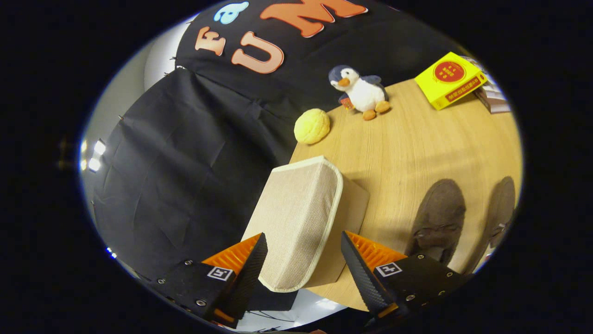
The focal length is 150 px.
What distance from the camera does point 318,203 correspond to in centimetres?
21.3

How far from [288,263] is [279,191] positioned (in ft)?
0.518

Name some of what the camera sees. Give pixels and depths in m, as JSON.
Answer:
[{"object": "table", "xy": [417, 139], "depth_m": 0.278}]

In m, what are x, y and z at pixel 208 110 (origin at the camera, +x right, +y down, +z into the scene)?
(-0.612, -0.472, 0.781)

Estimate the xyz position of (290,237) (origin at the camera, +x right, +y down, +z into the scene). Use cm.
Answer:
(-1.6, 10.3, 19.5)

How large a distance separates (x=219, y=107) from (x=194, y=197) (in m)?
0.696

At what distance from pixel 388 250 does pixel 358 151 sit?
376 millimetres

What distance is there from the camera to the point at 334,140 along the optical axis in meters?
0.539

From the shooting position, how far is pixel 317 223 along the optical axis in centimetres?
20.6

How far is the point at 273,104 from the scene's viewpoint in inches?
36.86

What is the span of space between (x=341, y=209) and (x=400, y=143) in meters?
0.250

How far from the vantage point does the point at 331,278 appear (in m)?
0.227

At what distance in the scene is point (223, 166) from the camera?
83.4cm

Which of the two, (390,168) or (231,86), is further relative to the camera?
(231,86)

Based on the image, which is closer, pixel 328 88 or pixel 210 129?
pixel 328 88

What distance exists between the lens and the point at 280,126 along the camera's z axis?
3.392ft

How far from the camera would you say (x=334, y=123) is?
59.9cm

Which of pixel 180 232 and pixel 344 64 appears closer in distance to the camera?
pixel 344 64
